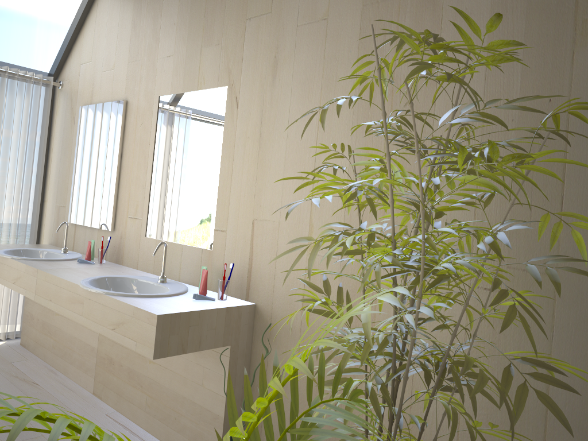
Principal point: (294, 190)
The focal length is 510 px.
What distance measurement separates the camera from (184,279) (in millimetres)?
2784

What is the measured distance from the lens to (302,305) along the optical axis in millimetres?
2194

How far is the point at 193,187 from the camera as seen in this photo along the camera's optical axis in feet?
9.20

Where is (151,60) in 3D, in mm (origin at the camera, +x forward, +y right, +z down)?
(3208, -901, -821)

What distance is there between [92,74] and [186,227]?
5.47 ft

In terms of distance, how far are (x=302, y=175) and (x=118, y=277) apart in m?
1.21

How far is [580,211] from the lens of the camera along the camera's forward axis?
1500mm

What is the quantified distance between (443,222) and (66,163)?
315 cm

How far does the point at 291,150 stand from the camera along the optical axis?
2315mm

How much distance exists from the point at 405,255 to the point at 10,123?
3.66 metres

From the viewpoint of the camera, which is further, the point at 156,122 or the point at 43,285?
the point at 156,122

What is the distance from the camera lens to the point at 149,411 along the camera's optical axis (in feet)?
8.76

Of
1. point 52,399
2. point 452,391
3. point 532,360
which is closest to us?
point 532,360

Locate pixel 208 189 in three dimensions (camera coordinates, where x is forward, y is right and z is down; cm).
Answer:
(271, -45, 0)

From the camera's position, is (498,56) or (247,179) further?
(247,179)

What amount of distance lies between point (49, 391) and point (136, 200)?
49.7 inches

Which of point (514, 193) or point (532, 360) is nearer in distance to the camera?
point (514, 193)

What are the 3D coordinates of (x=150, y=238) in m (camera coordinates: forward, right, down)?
(3.04, -0.86, 0.29)

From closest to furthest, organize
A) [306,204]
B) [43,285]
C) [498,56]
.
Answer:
[498,56]
[306,204]
[43,285]

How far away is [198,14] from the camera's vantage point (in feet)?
9.52

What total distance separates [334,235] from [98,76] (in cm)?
280

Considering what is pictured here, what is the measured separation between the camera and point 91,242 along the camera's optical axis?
3.38 m

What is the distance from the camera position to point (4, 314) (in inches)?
154
